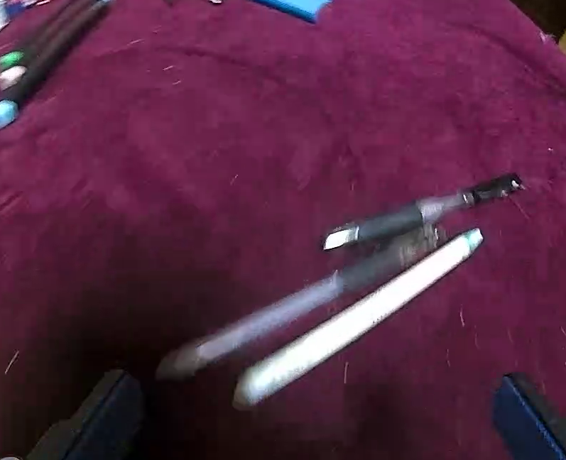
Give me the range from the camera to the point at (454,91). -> 299 mm.
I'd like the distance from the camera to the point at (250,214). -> 203 mm.
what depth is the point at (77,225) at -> 186 mm.
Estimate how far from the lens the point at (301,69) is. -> 280 mm.
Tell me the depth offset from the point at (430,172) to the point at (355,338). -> -67 mm.
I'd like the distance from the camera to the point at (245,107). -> 249 mm.
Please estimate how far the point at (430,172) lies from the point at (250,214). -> 110 mm.
